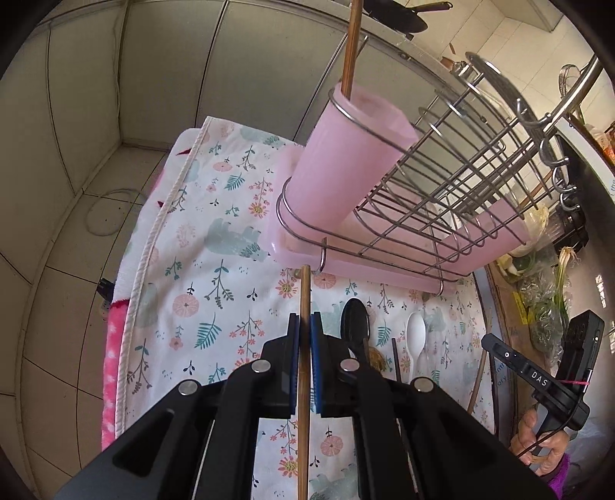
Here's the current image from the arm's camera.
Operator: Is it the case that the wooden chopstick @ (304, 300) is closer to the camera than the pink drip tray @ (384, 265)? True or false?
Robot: True
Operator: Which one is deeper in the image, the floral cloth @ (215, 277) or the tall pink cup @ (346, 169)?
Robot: The floral cloth lies farther out.
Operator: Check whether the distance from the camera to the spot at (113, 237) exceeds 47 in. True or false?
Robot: False
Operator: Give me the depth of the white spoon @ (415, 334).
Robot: 10.3 in, roughly.
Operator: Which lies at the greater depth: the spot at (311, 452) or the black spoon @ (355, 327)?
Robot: I'd go with the black spoon @ (355, 327).
